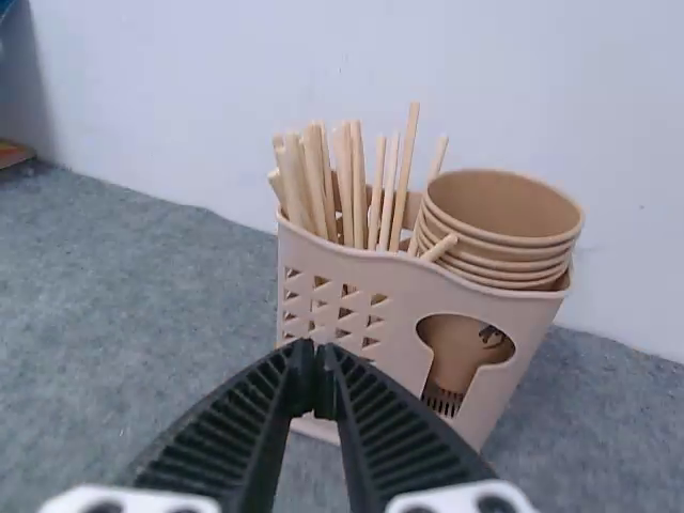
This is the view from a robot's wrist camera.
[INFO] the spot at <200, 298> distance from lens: 381 mm
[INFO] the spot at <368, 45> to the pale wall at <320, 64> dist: 44 mm
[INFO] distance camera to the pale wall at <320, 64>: 397 mm
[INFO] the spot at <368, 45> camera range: 377 mm
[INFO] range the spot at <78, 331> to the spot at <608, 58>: 412 mm
